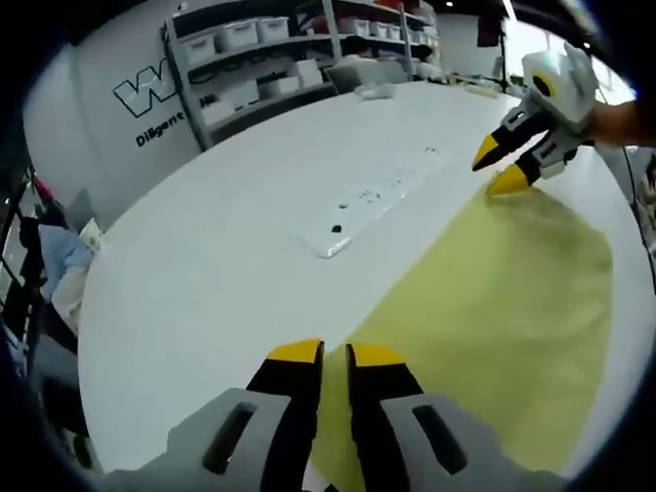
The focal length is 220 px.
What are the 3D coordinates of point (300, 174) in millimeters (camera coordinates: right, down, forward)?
(-45, -103, 304)

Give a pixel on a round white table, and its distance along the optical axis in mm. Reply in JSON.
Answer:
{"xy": [226, 267], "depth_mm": 205}

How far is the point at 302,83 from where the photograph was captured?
167.4cm

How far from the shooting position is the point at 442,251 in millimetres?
169

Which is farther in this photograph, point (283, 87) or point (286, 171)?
point (283, 87)

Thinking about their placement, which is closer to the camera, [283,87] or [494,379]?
[494,379]

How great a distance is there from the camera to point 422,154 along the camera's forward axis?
297 millimetres

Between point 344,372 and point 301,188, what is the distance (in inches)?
8.87

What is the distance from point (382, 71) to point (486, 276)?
4.198 ft

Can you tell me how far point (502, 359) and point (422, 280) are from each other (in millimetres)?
89

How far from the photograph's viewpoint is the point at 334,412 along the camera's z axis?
10.3 centimetres

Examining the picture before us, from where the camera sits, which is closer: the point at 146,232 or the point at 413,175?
the point at 413,175

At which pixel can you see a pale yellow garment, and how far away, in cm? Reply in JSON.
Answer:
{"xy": [502, 297], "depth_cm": 12.6}

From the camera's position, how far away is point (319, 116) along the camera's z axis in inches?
21.33

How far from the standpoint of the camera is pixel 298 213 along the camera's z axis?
9.47 inches

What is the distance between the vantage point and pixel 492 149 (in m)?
0.172

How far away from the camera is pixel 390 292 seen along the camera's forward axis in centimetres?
15.6

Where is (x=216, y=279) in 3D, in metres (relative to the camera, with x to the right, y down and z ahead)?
(-0.116, 0.034, 0.197)

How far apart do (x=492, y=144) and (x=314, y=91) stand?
265.0cm
